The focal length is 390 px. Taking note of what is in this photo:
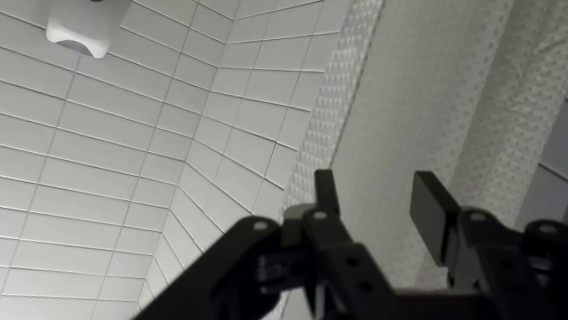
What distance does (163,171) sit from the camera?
1.115 metres

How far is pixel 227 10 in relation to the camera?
110.1 centimetres

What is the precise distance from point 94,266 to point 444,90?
3.511ft

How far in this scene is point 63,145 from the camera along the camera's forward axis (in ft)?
3.152

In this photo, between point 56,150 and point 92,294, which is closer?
point 56,150

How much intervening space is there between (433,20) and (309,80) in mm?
459

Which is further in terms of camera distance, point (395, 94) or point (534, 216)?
point (534, 216)

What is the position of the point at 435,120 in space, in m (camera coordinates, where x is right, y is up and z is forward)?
(0.106, 0.028, 0.269)

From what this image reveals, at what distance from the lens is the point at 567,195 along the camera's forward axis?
1.480ft

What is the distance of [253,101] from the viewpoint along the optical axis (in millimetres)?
903

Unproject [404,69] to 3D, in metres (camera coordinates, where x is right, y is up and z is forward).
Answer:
(0.088, 0.066, 0.282)

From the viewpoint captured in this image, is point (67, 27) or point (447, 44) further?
point (67, 27)

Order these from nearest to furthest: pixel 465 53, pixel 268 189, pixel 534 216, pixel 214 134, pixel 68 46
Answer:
1. pixel 465 53
2. pixel 534 216
3. pixel 268 189
4. pixel 68 46
5. pixel 214 134

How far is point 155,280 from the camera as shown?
3.674ft

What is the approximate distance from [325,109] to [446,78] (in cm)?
9.1

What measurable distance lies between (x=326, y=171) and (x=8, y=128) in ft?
3.162

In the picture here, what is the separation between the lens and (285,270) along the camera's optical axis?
11.8 centimetres

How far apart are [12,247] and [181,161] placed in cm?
43.9

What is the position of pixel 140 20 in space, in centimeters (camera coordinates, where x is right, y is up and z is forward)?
(-35.5, 34.5, 98.7)

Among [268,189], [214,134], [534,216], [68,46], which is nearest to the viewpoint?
[534,216]

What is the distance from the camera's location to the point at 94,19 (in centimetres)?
81.3

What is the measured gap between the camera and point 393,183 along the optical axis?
0.275 metres

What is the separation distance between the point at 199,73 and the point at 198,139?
0.182m
